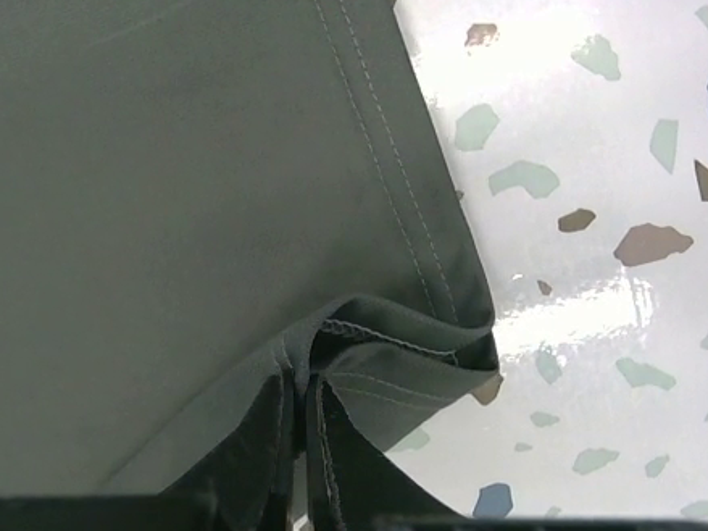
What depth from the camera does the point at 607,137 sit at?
0.19 meters

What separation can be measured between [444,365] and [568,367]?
0.04 m

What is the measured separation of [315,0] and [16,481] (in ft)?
0.63

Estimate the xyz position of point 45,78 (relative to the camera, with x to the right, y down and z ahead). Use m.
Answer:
(-0.094, -0.057, 0.191)

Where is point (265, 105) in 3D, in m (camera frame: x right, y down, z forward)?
(-0.026, -0.047, 0.190)

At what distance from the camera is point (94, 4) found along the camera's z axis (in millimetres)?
188

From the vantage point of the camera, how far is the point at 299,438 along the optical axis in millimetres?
105

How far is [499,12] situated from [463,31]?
11mm

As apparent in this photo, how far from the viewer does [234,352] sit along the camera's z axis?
0.20 m

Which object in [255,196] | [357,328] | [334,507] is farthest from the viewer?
[255,196]

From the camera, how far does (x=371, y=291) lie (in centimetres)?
19.6

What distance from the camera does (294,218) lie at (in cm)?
19.5

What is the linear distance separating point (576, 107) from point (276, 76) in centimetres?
8.6

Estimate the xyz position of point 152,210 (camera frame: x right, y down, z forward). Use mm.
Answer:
(-64, -17, 198)

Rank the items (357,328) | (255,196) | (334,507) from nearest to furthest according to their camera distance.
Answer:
(334,507)
(357,328)
(255,196)

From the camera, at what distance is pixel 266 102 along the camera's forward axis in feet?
0.62

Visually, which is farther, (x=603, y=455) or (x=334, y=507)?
(x=603, y=455)

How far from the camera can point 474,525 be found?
0.03 m

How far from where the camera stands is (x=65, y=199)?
0.20 metres

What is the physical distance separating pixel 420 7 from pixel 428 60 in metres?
0.01

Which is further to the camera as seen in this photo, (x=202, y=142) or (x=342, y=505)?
(x=202, y=142)

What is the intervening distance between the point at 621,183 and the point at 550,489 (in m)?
0.10

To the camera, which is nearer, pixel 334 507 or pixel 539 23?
pixel 334 507
